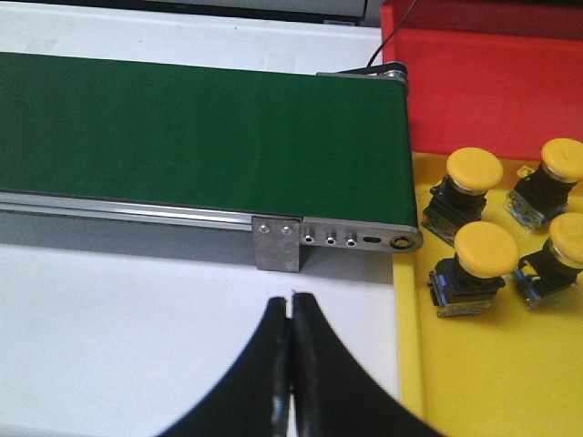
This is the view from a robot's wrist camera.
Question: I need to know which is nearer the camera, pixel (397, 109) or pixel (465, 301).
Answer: Of the two, pixel (397, 109) and pixel (465, 301), the one nearest the camera is pixel (465, 301).

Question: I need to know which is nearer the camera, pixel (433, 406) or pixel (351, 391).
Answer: Of the two, pixel (433, 406) and pixel (351, 391), the one nearest the camera is pixel (351, 391).

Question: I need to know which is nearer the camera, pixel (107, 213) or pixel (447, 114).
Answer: Of the two, pixel (107, 213) and pixel (447, 114), the one nearest the camera is pixel (107, 213).

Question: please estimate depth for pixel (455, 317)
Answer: Pixel (455, 317) lies at roughly 12.9 inches from the camera.

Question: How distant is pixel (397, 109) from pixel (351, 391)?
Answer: Between pixel (351, 391) and pixel (397, 109), the distance is 12.5 inches.

